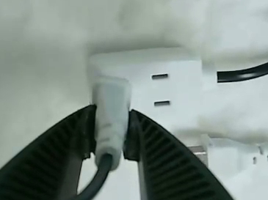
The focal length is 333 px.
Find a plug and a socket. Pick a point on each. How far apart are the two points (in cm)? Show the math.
Plug: at (109, 100), depth ≈ 12.8 cm
Socket: at (155, 71), depth ≈ 14.5 cm
Difference in the image plane ≈ 2.3 cm
Depth difference = 14.5 − 12.8 = 1.7 cm
Total distance = √(difference in the image plane² + depth difference²) = √(2.3² + 1.7²) = 2.9 cm
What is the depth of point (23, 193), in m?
0.088
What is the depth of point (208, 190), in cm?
8.8
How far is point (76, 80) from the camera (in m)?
0.156
